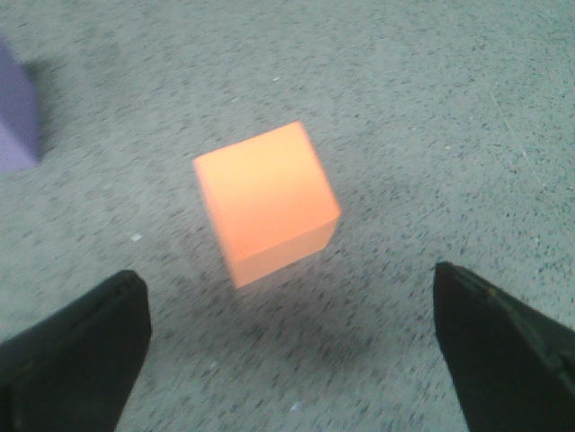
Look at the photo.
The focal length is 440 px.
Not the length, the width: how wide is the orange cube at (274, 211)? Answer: 6.3 centimeters
